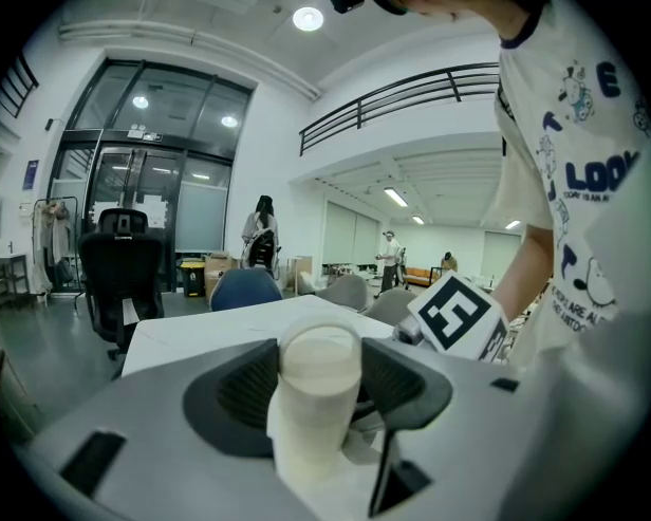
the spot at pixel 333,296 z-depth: 1.25 m
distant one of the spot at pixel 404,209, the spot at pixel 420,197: The spot at pixel 404,209
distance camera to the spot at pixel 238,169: 2.44 m
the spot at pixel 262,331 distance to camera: 0.41 m
